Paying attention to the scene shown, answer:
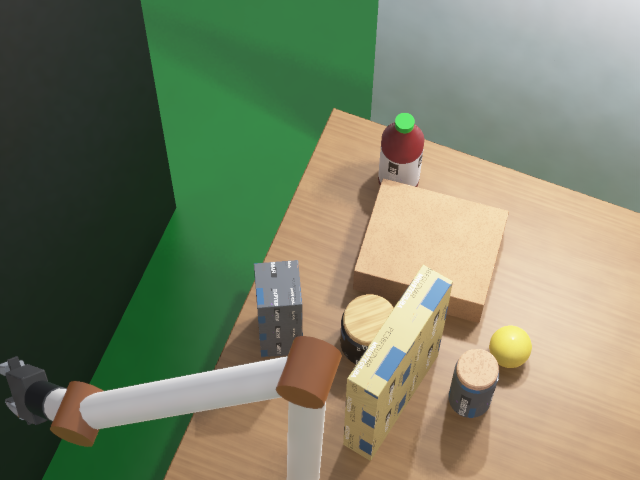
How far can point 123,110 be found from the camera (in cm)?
270.5

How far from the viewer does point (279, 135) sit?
132.19 inches

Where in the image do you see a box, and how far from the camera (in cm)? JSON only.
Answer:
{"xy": [278, 306], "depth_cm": 225.1}

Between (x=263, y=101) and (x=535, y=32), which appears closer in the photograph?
(x=535, y=32)

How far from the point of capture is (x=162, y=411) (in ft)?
5.738

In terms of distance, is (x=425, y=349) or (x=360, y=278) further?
(x=360, y=278)

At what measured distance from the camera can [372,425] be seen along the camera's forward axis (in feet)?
7.243

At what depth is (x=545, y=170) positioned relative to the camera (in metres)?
3.041

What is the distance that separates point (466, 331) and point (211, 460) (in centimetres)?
45.7

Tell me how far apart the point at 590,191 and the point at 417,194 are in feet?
2.251

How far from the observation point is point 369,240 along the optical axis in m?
2.438

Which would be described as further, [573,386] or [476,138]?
[476,138]

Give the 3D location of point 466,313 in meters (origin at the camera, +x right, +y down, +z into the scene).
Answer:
(0.234, 0.117, 2.435)

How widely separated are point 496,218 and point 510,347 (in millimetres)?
221

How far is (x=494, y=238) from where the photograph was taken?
2.441 meters

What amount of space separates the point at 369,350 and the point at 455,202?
43.2 cm

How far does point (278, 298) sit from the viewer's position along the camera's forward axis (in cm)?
225.6

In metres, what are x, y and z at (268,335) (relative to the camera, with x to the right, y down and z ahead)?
(-0.079, 0.147, 2.347)
